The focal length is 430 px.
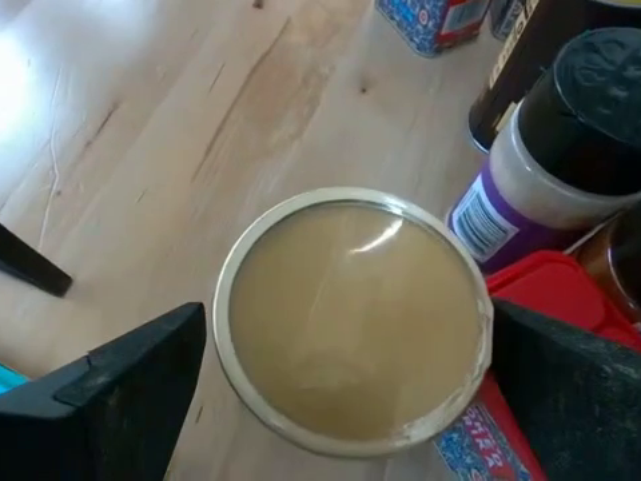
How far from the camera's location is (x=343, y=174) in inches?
9.29

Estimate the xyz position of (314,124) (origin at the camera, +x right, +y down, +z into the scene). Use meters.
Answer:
(-0.004, -0.066, 0.249)

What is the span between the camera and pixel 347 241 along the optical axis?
10.0 cm

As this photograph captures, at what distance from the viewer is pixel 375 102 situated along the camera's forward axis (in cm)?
25.8

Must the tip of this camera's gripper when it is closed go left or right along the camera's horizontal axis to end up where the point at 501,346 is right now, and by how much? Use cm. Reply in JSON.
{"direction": "right", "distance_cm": 3.6}

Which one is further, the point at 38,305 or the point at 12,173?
the point at 12,173

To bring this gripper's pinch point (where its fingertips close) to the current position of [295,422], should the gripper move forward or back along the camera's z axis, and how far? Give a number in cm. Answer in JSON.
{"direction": "back", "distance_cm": 2.6}

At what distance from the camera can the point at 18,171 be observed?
22.8 centimetres

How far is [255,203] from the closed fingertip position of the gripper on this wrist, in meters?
0.129

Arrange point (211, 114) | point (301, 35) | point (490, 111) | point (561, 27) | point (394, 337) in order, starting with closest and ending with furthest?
1. point (394, 337)
2. point (561, 27)
3. point (490, 111)
4. point (211, 114)
5. point (301, 35)

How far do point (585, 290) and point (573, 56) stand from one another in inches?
2.61

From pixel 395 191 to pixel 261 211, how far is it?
7.2 cm

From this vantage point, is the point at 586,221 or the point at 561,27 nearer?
the point at 586,221

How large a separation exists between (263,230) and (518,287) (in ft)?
0.252

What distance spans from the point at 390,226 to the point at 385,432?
1.72 inches

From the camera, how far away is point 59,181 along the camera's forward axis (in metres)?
0.227

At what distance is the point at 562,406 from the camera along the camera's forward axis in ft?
0.259

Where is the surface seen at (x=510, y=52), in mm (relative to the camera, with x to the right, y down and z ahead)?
(85, -84, 198)

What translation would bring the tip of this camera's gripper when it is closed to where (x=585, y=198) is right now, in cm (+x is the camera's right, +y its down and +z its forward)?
(7.4, -3.3, 2.2)

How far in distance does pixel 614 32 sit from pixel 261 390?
13.7 centimetres

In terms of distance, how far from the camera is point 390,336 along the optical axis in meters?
0.094

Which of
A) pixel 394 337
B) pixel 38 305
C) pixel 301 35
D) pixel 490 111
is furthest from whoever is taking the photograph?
pixel 301 35

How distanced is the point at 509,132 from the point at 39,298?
213 millimetres

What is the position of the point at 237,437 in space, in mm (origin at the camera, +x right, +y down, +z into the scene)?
(-35, 83, 179)

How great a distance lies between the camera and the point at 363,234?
100 millimetres

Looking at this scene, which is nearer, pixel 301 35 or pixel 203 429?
pixel 203 429

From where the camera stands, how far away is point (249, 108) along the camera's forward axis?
25.3 cm
